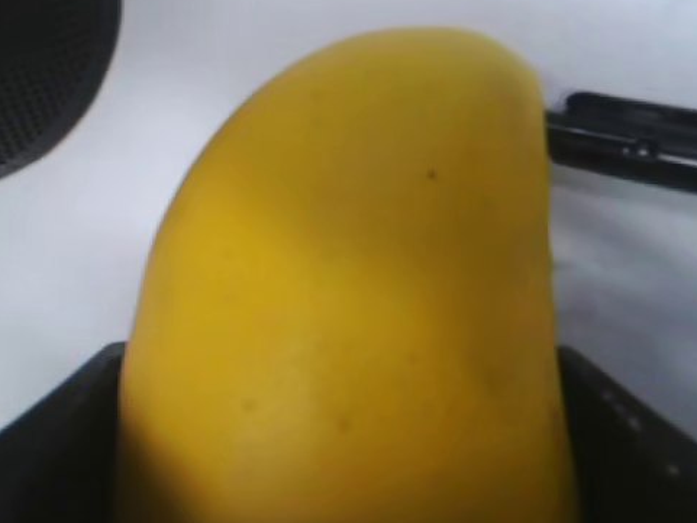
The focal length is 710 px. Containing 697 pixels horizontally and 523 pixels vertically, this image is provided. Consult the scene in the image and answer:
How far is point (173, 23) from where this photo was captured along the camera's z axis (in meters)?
0.14

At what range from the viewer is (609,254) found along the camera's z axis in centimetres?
12.7

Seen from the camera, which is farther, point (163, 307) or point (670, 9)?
point (670, 9)

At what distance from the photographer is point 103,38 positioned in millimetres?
138

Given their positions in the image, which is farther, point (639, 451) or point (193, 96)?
point (193, 96)

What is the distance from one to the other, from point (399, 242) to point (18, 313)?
0.11 metres

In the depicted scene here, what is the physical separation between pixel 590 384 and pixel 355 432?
4.4cm

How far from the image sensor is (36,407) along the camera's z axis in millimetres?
95

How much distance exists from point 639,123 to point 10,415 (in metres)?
0.14

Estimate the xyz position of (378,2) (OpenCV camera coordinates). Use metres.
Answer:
(0.006, -0.050, 0.135)

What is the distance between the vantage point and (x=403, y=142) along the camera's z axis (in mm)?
88

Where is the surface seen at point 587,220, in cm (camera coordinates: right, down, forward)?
(4.2, -0.7, 12.8)

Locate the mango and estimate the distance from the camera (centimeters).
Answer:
(351, 306), 7.8 centimeters

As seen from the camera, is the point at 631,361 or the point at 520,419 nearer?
the point at 520,419

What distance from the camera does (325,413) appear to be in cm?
7.5

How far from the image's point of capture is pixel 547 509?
8.4cm

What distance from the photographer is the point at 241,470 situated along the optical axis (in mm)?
75
